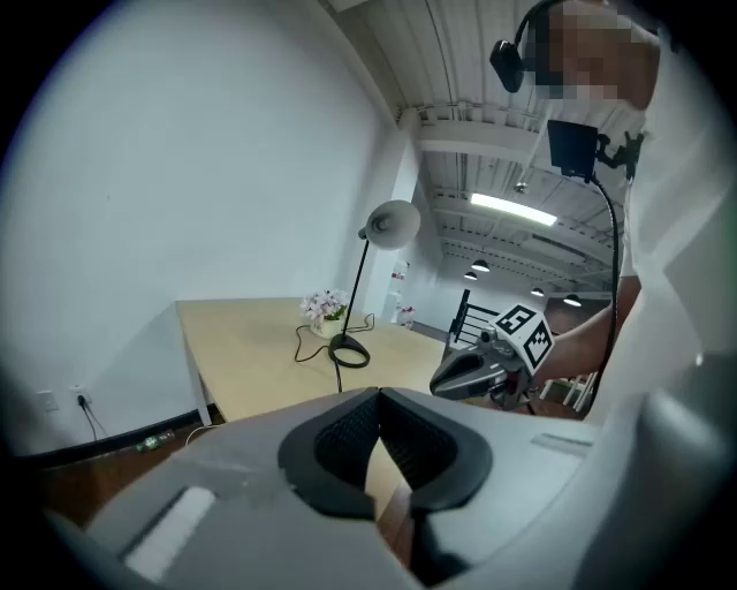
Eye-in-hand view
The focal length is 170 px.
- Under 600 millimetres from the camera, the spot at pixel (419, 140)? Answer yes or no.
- No
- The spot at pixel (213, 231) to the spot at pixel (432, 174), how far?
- 3122 millimetres
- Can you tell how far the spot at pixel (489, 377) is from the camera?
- 198 millimetres
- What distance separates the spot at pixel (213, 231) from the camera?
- 585 millimetres
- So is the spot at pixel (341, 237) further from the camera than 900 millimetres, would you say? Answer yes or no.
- Yes
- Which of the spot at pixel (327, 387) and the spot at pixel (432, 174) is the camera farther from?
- The spot at pixel (432, 174)
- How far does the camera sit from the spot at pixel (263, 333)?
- 531 millimetres
